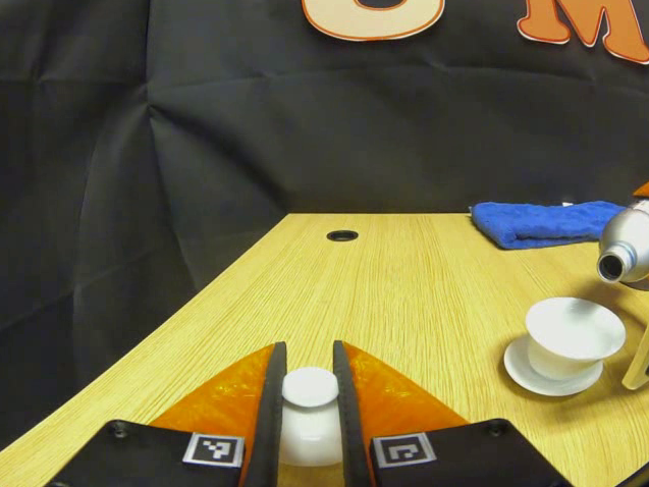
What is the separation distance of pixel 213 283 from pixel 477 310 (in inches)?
12.65

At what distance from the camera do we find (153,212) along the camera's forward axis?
58.4 cm

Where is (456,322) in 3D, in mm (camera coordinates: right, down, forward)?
(135, 93, 306)

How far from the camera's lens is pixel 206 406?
94 millimetres

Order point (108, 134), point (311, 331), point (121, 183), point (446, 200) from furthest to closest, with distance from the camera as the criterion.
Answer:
point (446, 200) → point (121, 183) → point (108, 134) → point (311, 331)

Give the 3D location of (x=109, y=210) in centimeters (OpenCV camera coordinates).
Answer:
(-37.0, -5.7, 47.2)

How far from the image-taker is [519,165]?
1.808 ft

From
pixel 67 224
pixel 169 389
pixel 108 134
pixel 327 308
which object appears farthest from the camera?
pixel 108 134

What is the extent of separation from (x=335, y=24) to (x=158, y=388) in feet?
2.18

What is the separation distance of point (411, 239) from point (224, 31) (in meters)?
0.57

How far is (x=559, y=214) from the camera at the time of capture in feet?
1.59

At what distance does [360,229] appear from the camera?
0.59 metres

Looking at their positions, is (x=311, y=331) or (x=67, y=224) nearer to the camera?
(x=311, y=331)

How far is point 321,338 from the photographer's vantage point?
0.29m

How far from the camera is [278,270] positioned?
1.480 feet

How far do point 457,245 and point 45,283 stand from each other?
25.75 inches

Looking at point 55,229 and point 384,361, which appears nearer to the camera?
point 384,361

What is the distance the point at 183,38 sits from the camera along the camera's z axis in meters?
0.47

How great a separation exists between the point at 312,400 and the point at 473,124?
0.60 metres

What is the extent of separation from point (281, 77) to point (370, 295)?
1.539 ft

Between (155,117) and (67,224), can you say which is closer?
(67,224)

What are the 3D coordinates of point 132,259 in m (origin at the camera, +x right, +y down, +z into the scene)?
(-0.358, 0.042, 0.539)

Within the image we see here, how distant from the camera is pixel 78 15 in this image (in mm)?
283
